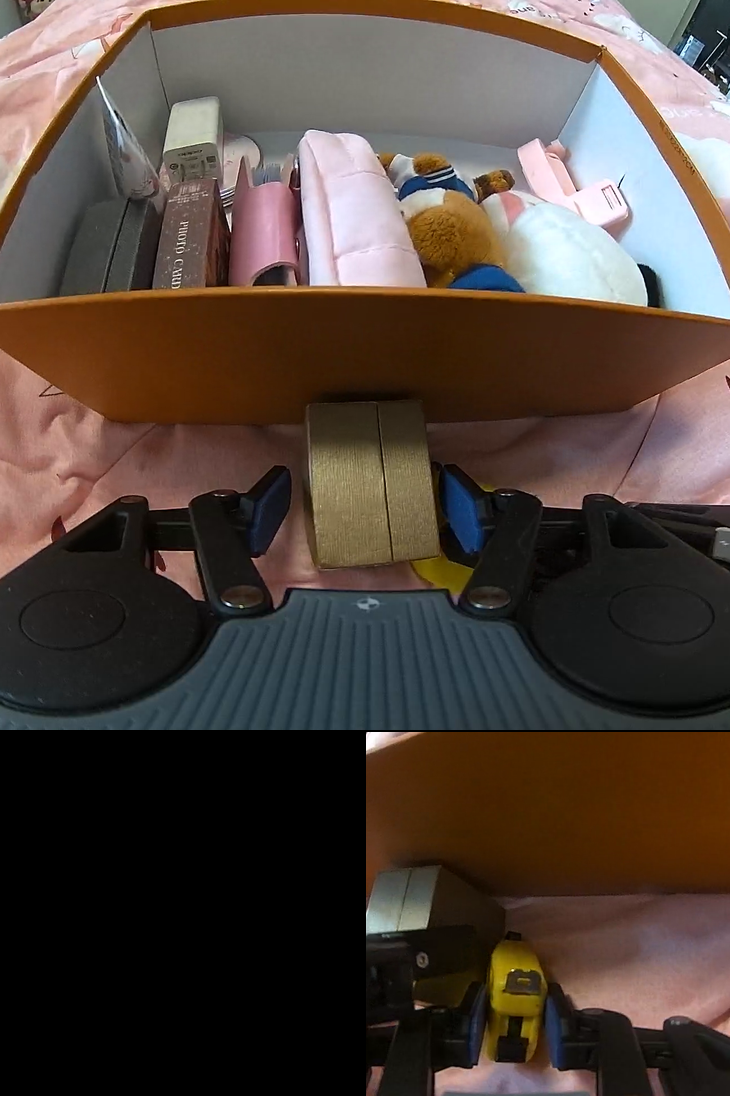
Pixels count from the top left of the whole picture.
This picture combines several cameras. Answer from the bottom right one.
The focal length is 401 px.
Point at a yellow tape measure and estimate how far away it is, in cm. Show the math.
Pixel: (515, 998)
Opposite edges: (488, 996), (545, 1000)
Apparent span = sqrt((545 - 488)^2 + (1000 - 996)^2) = 57 px
Real span ≈ 1.8 cm
Depth = focal length * real span / apparent span = 401 * 1.8 / 57 = 12.7 cm
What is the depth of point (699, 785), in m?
0.089
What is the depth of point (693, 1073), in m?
0.064
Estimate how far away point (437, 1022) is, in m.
0.097
